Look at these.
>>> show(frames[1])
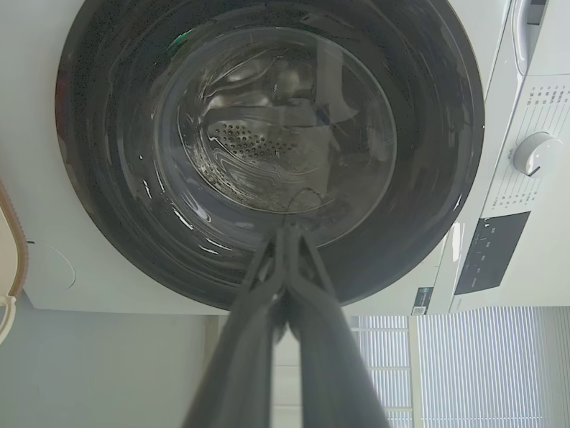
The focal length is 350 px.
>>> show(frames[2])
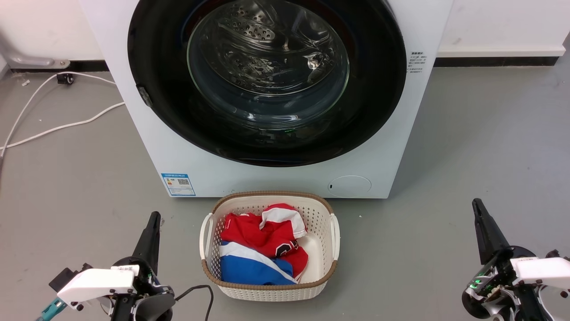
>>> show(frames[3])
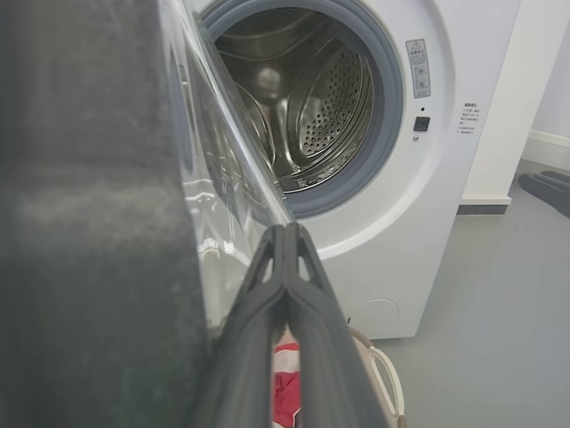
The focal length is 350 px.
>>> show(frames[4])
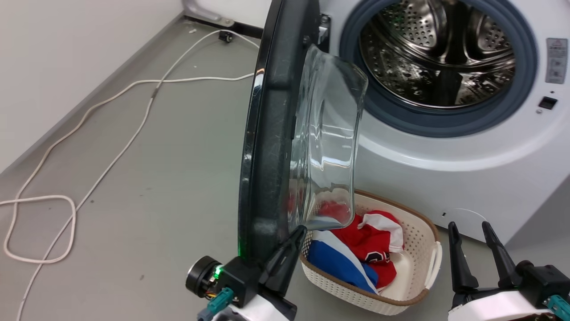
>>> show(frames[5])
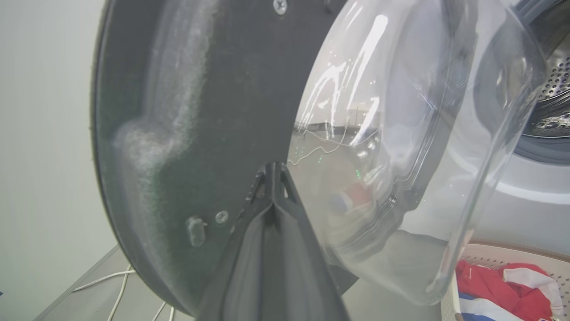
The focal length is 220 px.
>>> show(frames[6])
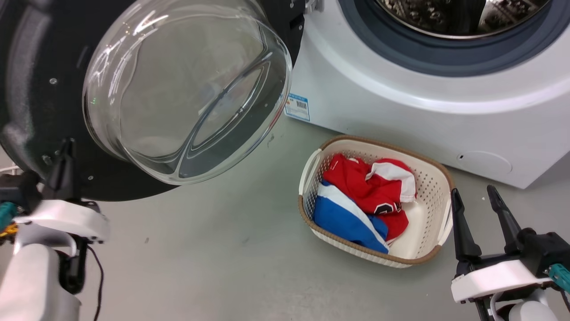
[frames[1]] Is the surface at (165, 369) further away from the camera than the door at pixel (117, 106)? yes
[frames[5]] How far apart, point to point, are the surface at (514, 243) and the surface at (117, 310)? Around 108.0 cm, point to point.
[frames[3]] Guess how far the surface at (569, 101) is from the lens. Roughly 163.1 cm.
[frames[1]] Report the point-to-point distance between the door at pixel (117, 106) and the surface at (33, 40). Straight line: 11.6 cm.
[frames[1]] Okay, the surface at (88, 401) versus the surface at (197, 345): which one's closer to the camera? The surface at (88, 401) is closest.
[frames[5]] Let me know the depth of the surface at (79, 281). That's 68.0 cm.
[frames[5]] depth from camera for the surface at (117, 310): 62.7 cm, roughly.
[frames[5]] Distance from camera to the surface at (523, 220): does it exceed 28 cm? yes
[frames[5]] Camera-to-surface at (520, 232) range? Looks like 45.7 cm.
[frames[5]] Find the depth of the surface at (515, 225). Depth: 45.6 cm.
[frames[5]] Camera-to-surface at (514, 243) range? The camera is 47.8 cm from the surface at (514, 243).
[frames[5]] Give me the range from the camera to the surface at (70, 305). The surface at (70, 305) sits about 65.1 cm away.
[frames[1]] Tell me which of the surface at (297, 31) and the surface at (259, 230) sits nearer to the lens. The surface at (297, 31), it seems.
